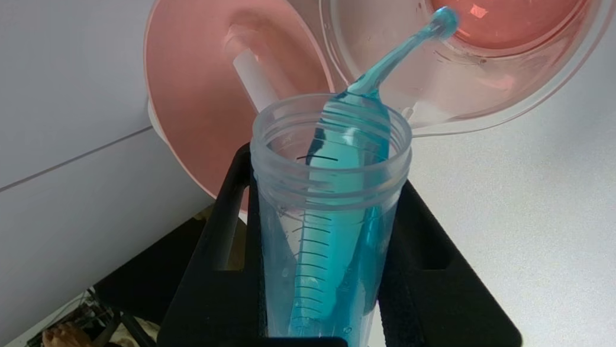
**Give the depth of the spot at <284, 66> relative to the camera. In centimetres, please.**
The range from the camera to the spot at <284, 66> is 26.8 centimetres.

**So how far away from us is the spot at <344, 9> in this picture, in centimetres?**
In camera coordinates, the spot at <344, 9> has a depth of 24.4 centimetres.

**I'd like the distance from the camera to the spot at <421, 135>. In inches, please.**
The spot at <421, 135> has a depth from the camera of 10.0 inches.

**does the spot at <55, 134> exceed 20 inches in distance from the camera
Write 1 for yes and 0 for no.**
0

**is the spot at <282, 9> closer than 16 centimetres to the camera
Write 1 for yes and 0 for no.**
0

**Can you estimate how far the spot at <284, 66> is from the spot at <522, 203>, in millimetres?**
The spot at <284, 66> lies at a distance from the spot at <522, 203> of about 175 millimetres.

